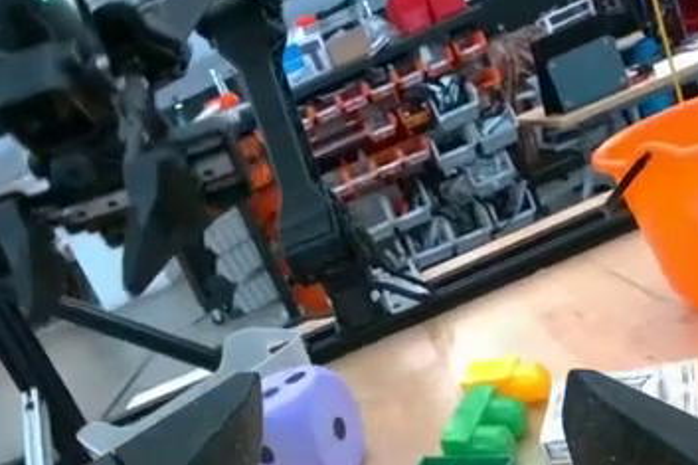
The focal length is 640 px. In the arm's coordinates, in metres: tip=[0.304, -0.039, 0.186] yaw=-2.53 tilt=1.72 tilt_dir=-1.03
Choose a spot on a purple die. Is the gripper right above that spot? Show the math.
Purple die: at (309, 438)
Going straight down, the gripper lands: below the picture
Offset right in the picture ≈ -0.092 m
Offset up in the picture ≈ 0.305 m
Picture right, in the arm's axes = (cos(yaw), sin(yaw)) = (cos(-2.53), sin(-2.53)) = (-0.819, -0.574)
Picture up, in the arm's axes = (-sin(yaw), cos(yaw)) = (0.574, -0.819)
Move = offset right · picture right + offset up · picture up = -0.092 · (-0.819, -0.574) + 0.305 · (0.574, -0.819) = (0.250, -0.197) m
New position = tip + move = (0.304, -0.039) + (0.250, -0.197) = (0.554, -0.236) m
Distance to move = √(0.250² + (-0.197)²) = 0.318 m
Lined up (within 0.02 m)? 0.318 ≥ 0.02, so no
